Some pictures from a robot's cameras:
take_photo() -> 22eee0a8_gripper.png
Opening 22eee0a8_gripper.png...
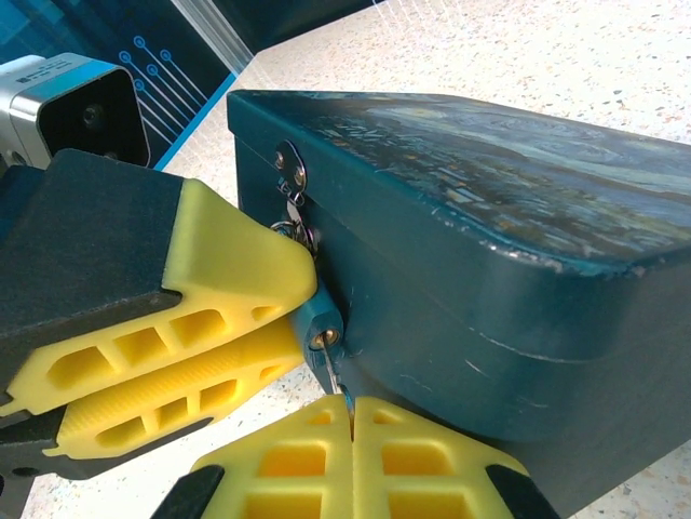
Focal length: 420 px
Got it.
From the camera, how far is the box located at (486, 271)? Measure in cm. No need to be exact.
Around 6 centimeters.

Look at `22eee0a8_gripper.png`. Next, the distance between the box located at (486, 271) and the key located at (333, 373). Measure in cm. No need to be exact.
Around 7 centimeters.

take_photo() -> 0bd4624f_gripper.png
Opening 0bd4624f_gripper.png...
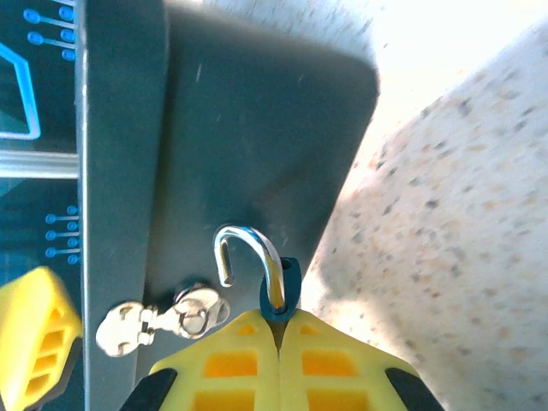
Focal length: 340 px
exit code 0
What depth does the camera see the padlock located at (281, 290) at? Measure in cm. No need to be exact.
Around 9 centimeters.

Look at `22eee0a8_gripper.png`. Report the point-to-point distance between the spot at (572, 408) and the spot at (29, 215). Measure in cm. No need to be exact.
Around 11 centimeters.

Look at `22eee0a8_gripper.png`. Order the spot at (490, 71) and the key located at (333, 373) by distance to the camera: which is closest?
The key located at (333, 373).

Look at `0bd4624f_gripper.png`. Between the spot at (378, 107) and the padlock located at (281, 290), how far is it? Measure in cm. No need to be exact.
Around 6 centimeters.

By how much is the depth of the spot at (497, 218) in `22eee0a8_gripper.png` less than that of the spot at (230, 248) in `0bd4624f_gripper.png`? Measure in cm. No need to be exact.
3 centimeters.

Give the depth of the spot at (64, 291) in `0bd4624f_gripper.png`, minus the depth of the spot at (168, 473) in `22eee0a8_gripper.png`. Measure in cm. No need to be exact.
-11 centimeters.

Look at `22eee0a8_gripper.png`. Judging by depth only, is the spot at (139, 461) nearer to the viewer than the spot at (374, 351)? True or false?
False.

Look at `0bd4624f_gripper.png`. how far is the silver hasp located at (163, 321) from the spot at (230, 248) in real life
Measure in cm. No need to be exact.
Around 3 centimeters.

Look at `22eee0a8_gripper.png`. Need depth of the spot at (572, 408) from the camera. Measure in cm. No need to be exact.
Around 7 centimeters.

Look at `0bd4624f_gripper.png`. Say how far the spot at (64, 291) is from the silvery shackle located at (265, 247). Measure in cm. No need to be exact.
Around 12 centimeters.

